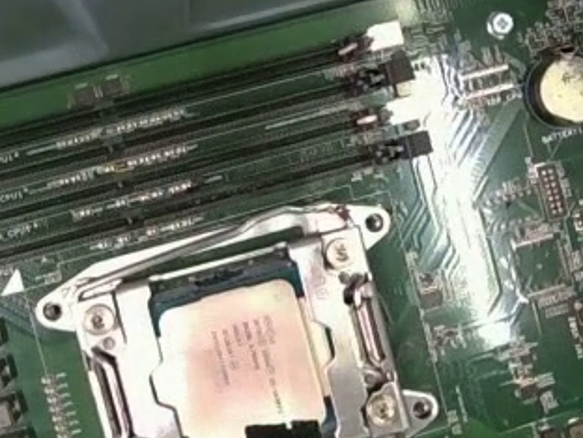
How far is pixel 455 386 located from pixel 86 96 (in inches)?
5.31

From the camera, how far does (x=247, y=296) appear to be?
0.205 meters

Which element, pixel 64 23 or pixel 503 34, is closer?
pixel 64 23

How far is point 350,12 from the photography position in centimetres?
21.2

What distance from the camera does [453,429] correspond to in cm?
22.4

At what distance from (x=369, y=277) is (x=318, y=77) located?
5.8cm

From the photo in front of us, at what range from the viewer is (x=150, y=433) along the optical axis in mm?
205

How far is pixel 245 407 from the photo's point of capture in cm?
20.7

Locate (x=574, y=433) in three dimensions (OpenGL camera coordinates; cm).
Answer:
(8.3, -6.2, -22.8)

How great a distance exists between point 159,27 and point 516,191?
11.5cm

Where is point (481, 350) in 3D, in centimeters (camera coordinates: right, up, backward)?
(5.5, -3.8, -22.4)

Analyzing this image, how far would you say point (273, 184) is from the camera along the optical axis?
0.691 ft

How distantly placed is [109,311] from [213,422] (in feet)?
0.136

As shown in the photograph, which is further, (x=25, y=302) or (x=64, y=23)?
(x=25, y=302)

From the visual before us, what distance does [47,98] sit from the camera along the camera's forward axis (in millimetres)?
201

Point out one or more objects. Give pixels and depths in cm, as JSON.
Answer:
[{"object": "green motherboard", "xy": [548, 270], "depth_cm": 22.6}, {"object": "cpu cover", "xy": [369, 335], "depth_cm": 21.3}]

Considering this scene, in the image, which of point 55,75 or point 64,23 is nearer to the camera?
point 64,23

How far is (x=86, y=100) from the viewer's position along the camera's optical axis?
7.96 inches
